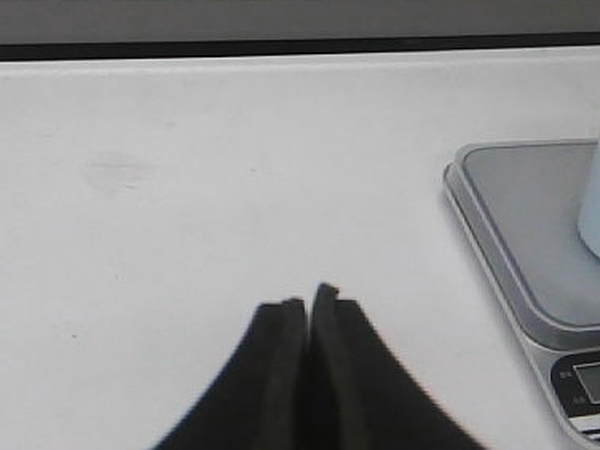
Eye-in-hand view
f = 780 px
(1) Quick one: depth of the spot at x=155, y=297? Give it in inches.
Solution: 16.3 inches or so.
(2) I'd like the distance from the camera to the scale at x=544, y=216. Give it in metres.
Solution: Roughly 0.438 metres from the viewpoint.
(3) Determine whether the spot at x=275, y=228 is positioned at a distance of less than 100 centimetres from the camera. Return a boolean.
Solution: true
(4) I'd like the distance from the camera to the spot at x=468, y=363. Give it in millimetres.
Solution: Roughly 404 millimetres.
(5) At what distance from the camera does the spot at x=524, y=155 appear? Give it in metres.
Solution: Roughly 0.474 metres from the viewpoint.
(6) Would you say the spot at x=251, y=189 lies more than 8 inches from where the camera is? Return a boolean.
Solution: true
